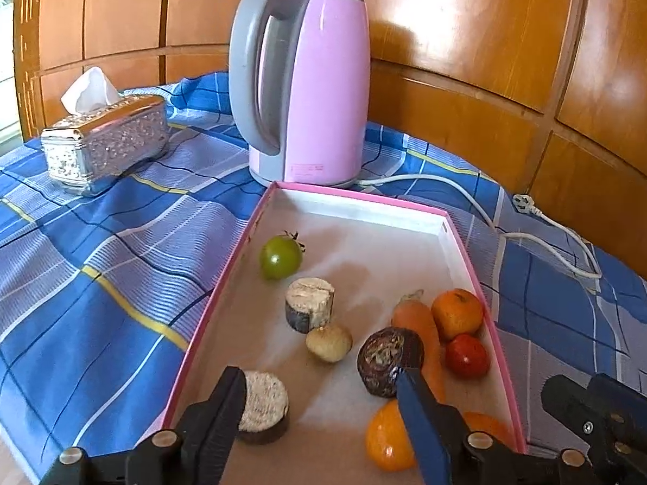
**Question:** If the picture were flipped upside down, would the green tomato near (283, 251) be below the pink kettle?
**Answer:** no

**Question:** Suppose the green tomato near (283, 251) is to be moved into the dark wrinkled fruit near (391, 349)'s column of the photo. Is the needed shift toward the right?
**Answer:** yes

